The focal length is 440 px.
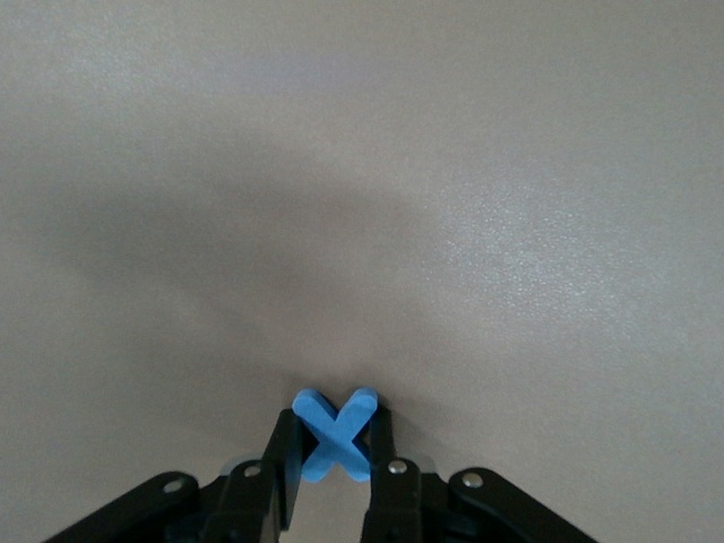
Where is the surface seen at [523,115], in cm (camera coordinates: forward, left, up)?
(14.1, -5.1, 5.1)

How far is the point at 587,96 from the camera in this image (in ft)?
0.46

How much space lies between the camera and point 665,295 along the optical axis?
0.483 feet

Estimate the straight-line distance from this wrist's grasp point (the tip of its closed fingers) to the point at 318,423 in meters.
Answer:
0.02

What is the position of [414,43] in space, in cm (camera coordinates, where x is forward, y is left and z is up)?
(13.9, -1.6, 7.3)

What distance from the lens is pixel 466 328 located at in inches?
5.87

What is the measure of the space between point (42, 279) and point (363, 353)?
0.11 meters

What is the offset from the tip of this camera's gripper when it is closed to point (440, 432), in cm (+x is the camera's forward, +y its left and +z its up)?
(-1.1, -3.7, 0.4)

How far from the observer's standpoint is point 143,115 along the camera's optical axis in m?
0.14

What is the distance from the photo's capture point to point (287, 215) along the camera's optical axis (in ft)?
0.47

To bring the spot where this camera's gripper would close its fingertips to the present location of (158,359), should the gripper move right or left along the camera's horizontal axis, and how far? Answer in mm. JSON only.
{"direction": "left", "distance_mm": 60}

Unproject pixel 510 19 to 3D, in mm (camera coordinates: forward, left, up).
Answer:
(138, -46, 80)

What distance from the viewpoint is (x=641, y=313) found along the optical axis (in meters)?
0.15

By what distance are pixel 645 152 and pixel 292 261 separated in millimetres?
121

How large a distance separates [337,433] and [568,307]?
0.09 m

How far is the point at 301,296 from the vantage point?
148 mm

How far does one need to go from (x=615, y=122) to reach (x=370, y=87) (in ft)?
0.26

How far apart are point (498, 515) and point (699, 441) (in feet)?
0.35

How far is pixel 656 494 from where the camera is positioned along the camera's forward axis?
0.509ft

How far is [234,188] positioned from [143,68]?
0.157 ft

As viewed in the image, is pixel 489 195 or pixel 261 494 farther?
pixel 489 195

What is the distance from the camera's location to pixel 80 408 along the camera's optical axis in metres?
0.15

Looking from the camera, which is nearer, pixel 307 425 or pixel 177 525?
pixel 177 525

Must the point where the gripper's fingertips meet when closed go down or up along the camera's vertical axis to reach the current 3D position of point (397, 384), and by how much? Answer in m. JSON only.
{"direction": "up", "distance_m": 0.021}
